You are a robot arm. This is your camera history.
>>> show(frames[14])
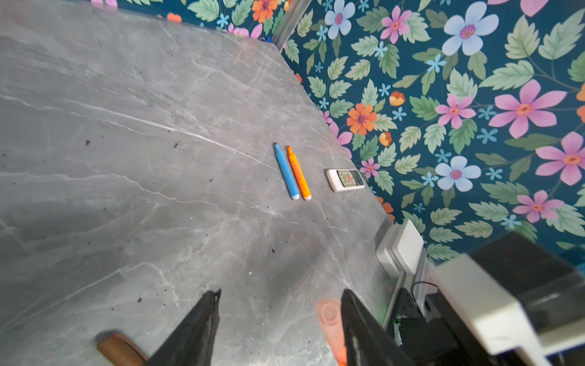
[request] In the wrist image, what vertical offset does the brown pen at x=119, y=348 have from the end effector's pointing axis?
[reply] Around 11.6 cm down, I think.
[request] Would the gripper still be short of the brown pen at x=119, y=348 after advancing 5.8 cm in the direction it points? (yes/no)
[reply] No
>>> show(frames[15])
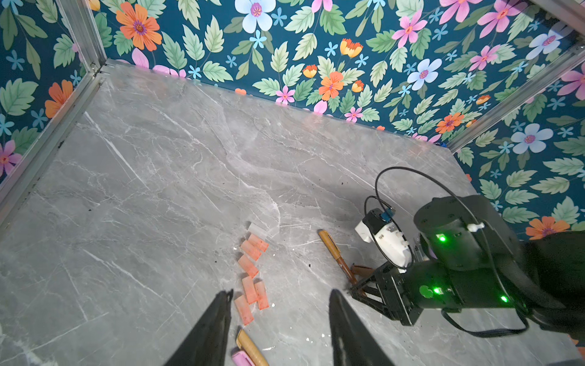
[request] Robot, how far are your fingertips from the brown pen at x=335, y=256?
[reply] 32.6 cm away.
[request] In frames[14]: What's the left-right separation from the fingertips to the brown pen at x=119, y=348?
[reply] Maybe 14.2 cm to the left.
